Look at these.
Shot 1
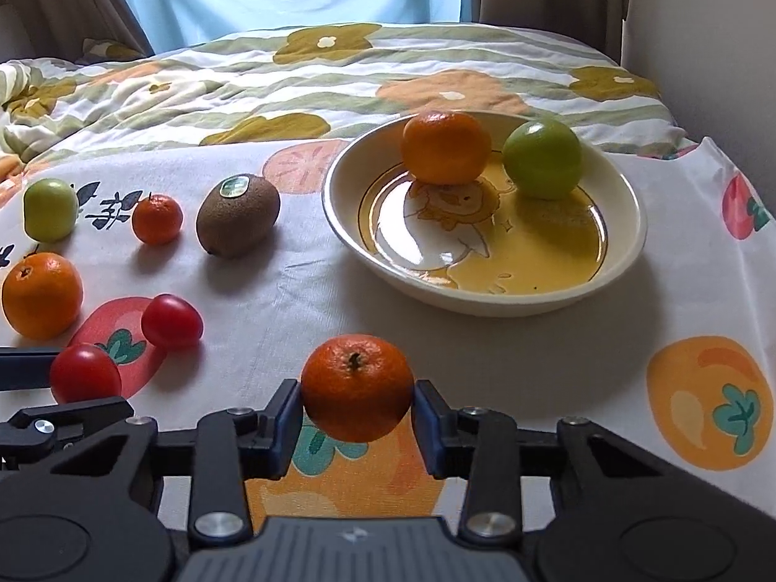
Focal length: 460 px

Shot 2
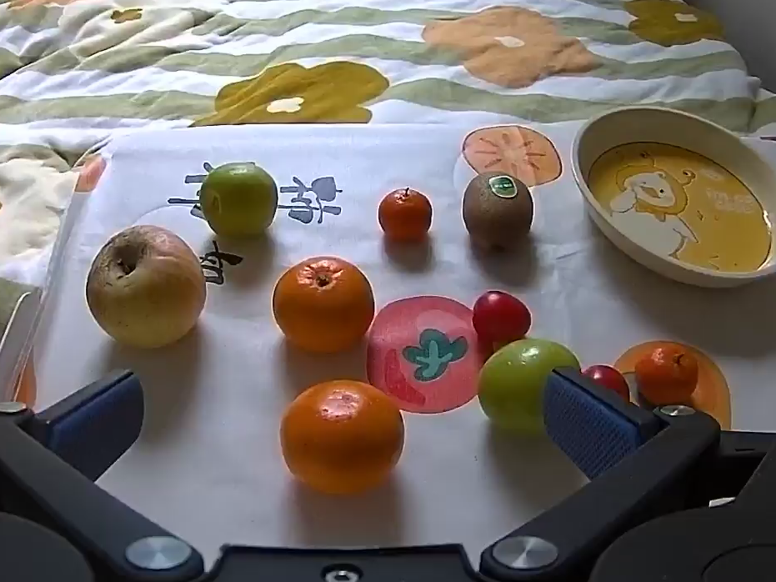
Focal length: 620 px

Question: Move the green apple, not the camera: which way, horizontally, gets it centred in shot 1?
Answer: Left.

